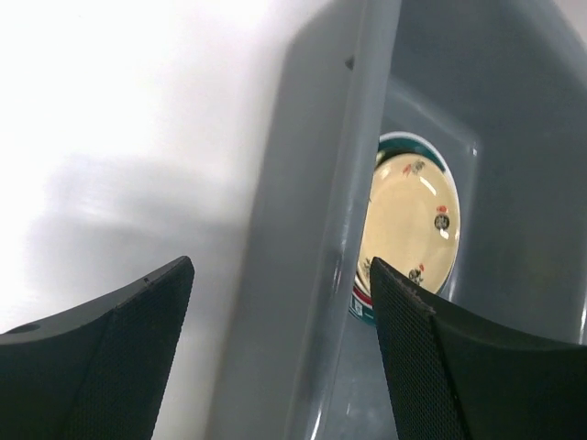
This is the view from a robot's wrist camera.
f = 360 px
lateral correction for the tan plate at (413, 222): Right 13 centimetres.
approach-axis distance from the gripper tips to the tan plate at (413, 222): 16 centimetres.
